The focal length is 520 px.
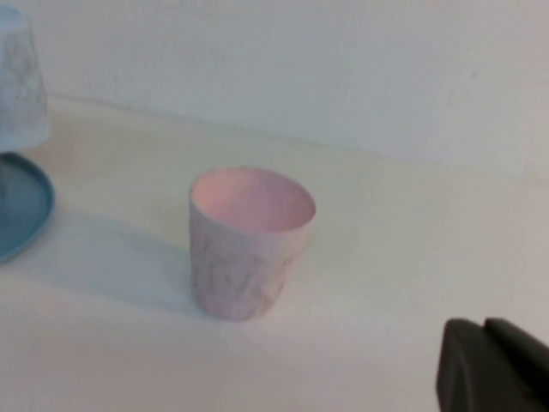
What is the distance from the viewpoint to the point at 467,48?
0.505 meters

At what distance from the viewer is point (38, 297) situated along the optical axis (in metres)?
0.311

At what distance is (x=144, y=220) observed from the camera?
1.289 feet

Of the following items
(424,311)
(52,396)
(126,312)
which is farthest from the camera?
(424,311)

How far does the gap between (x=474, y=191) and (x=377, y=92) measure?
14.2 cm

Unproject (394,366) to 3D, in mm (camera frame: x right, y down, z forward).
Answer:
(74, 91, 319)

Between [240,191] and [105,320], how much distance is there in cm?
11.5

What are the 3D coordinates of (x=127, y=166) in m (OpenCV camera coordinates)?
(-0.127, -0.045, 0.455)

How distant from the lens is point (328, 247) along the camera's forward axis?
0.407m

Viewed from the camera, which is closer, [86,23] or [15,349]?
[15,349]

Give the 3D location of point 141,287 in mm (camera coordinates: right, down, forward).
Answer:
(-84, 45, 334)

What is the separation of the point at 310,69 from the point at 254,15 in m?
0.076

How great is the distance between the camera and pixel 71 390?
0.868 ft

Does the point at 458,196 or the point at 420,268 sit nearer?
the point at 420,268

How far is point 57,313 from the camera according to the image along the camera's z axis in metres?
0.304

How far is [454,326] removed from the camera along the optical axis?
11.0 centimetres

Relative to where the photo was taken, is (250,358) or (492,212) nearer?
(250,358)

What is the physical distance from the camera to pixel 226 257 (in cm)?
29.2

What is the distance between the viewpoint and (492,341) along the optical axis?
0.335 ft

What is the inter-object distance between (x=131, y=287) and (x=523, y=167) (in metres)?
0.434

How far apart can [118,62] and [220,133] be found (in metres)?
0.133

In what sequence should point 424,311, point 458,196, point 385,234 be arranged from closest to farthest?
point 424,311 < point 385,234 < point 458,196

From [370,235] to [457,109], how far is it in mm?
192
